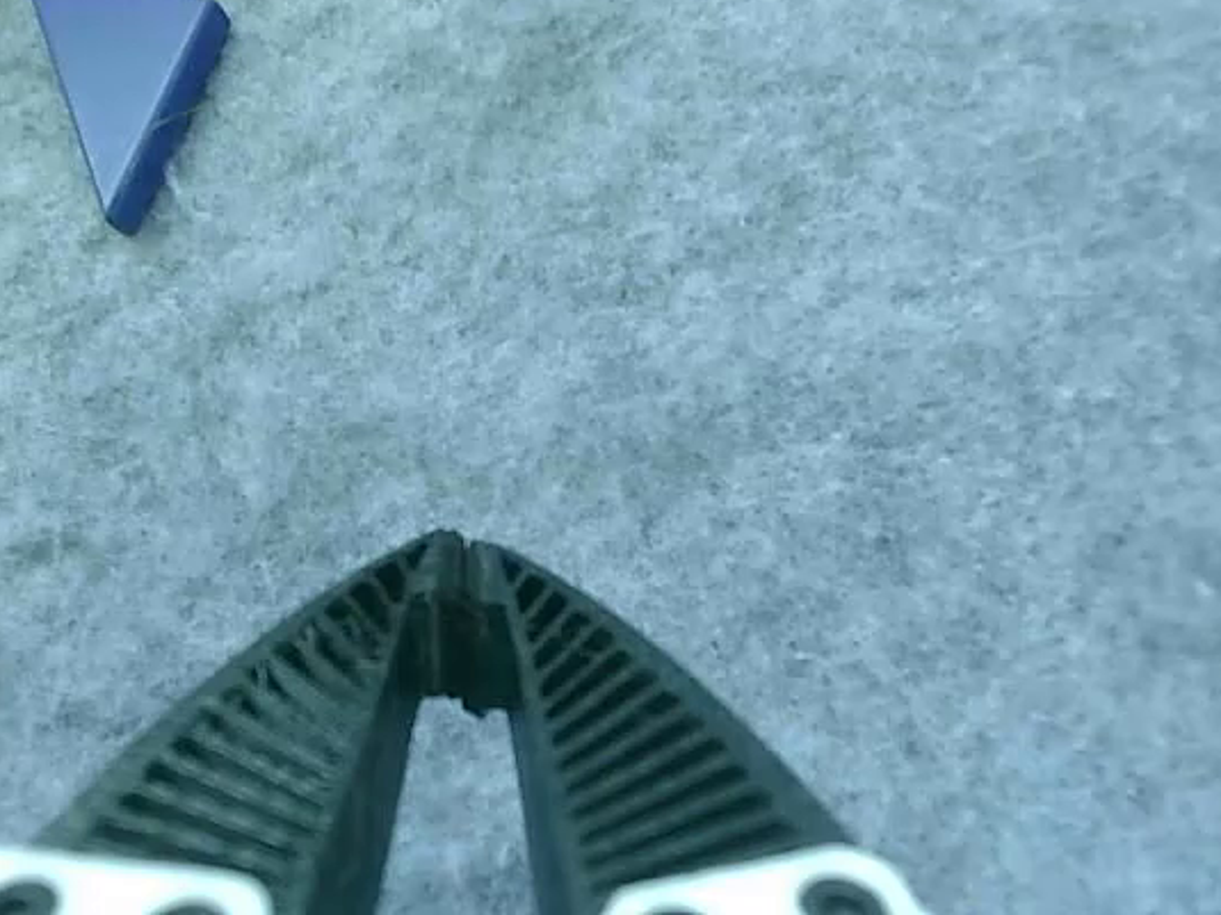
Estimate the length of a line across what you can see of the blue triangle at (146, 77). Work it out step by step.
Actual size ≈ 2.9 cm
Opposite edges: (69, 104), (220, 52)
Apparent size = √((220 − 69)² + (104 − 52)²) = 160 px
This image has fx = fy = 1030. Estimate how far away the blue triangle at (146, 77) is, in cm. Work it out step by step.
Depth = focal length × actual size / apparent size = 1030 × 2.9 / 160 = 18.7 cm
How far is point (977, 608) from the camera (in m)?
0.139
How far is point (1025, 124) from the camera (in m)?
0.158
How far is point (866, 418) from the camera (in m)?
0.150
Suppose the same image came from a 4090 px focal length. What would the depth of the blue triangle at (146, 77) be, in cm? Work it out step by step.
Depth = focal length × actual size / apparent size = 4090 × 2.9 / 160 = 74.1 cm
